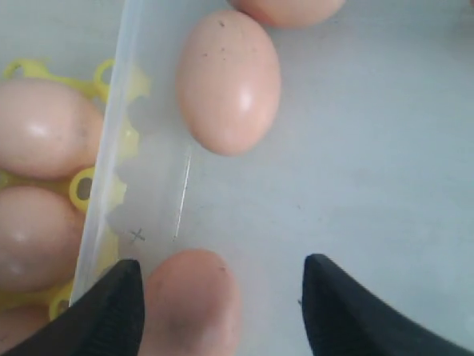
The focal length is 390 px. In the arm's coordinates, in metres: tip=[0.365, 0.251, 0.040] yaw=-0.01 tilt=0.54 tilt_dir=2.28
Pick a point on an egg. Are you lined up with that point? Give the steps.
Egg: at (191, 311)
Going straight down, the gripper lands at: (265, 258)
Gap right in the image ~ -0.016 m
Gap up in the image ~ -0.013 m
Image right, in the arm's axes = (cos(yaw), sin(yaw)) = (cos(-0.01), sin(-0.01)) = (1.000, -0.010)
Image up, in the arm's axes = (-sin(yaw), cos(yaw)) = (0.010, 1.000)
Move = gap right * image right + gap up * image up = -0.016 * (1.000, -0.010) + (-0.013) * (0.010, 1.000) = (-0.016, -0.013) m
New position = tip + move = (0.365, 0.251) + (-0.016, -0.013) = (0.349, 0.238) m
Length of the move = sqrt((-0.016)**2 + (-0.013)**2) = 0.021 m
Lined up (within 0.02 m)? 0.021 >= 0.02, so no
